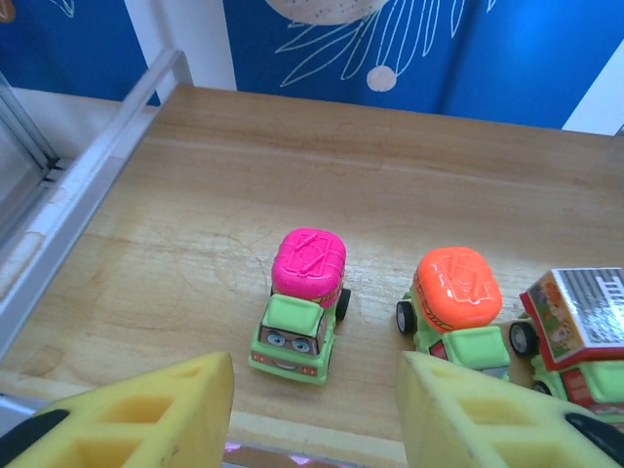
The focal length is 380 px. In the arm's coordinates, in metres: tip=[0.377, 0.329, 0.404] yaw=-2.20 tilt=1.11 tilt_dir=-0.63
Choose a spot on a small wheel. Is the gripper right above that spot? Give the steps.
Small wheel: at (406, 317)
Spot straight below the gripper: (312, 417)
Offset right in the image ≈ 0.036 m
Offset up in the image ≈ 0.035 m
Image right, in the arm's axes = (cos(yaw), sin(yaw)) = (cos(-2.20), sin(-2.20)) = (-0.589, -0.808)
Image up, in the arm's axes = (-sin(yaw), cos(yaw)) = (0.808, -0.589)
Move = offset right × image right + offset up × image up = 0.036 × (-0.589, -0.808) + 0.035 × (0.808, -0.589) = (0.007, -0.050) m
Target = tip + move = (0.377, 0.329) + (0.007, -0.050) = (0.384, 0.279) m
Distance to move = √(0.007² + (-0.050)²) = 0.050 m
Lined up (within 0.02 m)? 0.050 ≥ 0.02, so no
